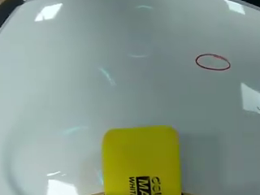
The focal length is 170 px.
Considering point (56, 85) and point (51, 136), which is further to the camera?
point (56, 85)

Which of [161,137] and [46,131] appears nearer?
[161,137]

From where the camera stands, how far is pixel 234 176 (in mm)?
108

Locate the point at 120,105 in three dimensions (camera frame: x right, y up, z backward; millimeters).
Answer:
(-8, -6, -146)

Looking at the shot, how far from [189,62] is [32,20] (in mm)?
256

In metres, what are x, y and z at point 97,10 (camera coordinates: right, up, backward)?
(-0.046, 0.122, -0.214)

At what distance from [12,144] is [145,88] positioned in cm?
14.5

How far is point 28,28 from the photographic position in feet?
0.74

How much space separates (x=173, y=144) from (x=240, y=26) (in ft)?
0.64

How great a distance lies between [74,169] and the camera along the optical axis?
126 mm

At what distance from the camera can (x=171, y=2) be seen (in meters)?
0.21

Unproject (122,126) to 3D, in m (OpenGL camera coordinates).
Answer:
(-0.006, -0.023, -0.137)

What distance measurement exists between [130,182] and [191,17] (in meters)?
0.20

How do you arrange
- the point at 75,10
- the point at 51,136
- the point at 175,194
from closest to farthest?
the point at 175,194 < the point at 51,136 < the point at 75,10

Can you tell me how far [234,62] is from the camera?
155 millimetres

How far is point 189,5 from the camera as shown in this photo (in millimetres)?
203

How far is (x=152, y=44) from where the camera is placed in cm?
17.3

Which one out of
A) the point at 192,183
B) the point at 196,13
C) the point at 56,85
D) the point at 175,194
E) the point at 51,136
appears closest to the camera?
the point at 175,194

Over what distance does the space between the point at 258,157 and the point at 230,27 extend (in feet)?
0.53

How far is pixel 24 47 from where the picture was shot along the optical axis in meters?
0.20

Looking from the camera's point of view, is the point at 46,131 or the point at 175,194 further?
the point at 46,131

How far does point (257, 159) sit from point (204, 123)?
0.06 meters

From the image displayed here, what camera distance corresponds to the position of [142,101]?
5.73 inches
